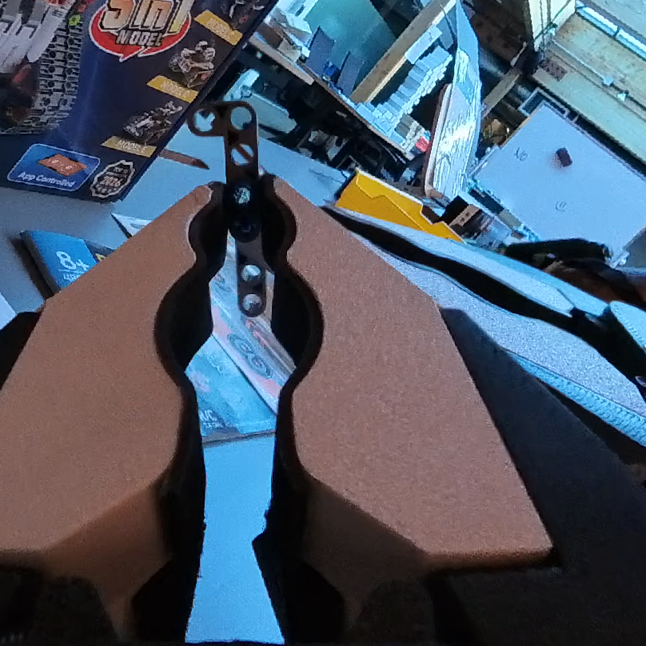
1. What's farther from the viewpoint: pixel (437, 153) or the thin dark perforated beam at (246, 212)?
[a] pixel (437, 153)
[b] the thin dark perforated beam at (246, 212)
a
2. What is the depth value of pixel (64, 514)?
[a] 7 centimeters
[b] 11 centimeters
a
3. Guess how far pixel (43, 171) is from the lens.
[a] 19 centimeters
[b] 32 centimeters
b
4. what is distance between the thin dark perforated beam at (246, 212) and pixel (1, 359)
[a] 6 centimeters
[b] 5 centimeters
a
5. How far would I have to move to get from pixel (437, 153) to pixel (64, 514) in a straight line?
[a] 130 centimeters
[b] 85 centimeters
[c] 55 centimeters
a
